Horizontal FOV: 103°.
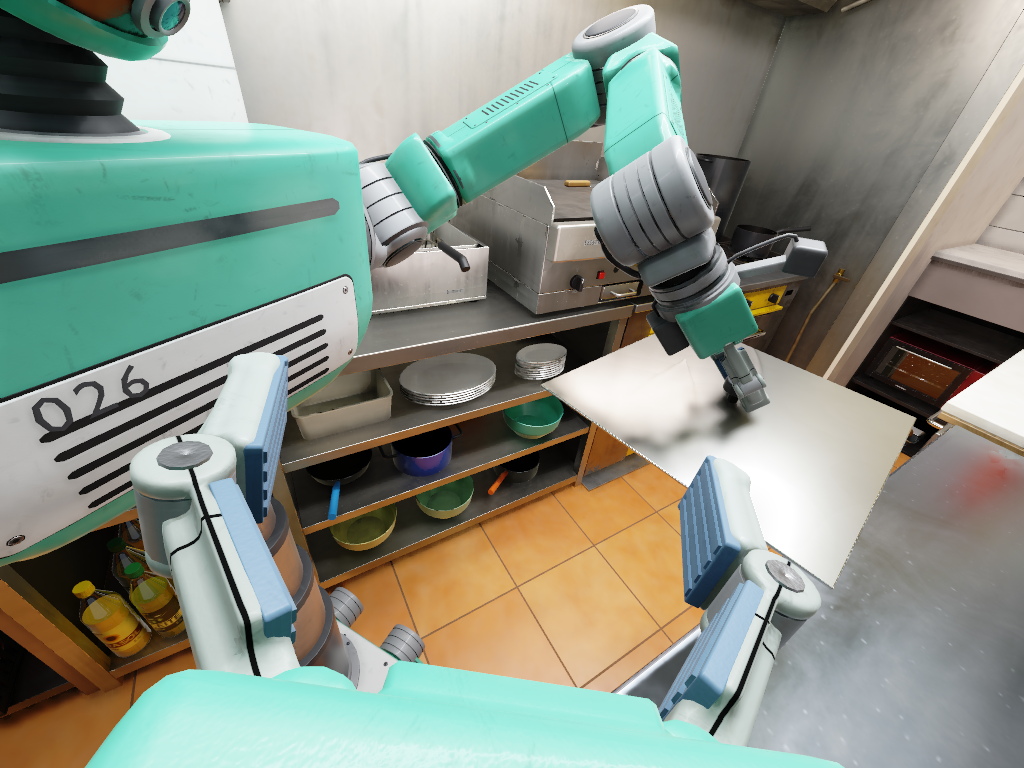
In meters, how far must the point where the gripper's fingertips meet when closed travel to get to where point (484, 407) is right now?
1.103

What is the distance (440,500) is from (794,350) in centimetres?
192.9

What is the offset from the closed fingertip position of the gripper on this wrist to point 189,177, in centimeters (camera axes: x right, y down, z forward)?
(-20.2, -14.8, 13.1)

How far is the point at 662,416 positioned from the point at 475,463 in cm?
104.5

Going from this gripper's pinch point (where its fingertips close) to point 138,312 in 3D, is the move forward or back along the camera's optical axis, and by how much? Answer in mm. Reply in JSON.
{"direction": "forward", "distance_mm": 130}

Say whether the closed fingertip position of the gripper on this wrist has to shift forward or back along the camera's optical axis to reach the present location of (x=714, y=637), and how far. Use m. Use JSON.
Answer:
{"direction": "back", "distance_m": 0.055}

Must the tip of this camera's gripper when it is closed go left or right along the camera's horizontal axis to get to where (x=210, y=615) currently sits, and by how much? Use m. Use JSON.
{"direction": "left", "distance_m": 0.039}

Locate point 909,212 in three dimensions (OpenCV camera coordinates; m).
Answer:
(1.588, -0.685, 1.612)

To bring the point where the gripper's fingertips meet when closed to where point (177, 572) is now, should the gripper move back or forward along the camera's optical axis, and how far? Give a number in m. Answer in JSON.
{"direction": "back", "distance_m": 0.064}

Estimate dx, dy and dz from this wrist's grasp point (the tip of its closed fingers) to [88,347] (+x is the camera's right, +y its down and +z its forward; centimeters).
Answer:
(-24.8, -3.8, 11.3)

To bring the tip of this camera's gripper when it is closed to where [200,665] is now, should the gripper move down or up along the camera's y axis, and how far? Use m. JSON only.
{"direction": "down", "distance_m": 0.020}

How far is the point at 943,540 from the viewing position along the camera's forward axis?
58.9cm

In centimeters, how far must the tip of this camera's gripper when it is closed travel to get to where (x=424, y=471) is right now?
121.9

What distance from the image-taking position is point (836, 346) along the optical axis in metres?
1.927

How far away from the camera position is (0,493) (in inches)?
8.83

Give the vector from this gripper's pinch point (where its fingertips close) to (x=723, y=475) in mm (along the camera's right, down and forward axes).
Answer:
(65, 10, -8)

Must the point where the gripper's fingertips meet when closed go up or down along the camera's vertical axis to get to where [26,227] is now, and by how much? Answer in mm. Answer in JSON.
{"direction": "up", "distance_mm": 95}

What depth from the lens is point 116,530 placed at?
4.363ft

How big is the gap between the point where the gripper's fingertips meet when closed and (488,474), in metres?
1.612

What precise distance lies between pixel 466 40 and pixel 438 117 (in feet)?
0.741
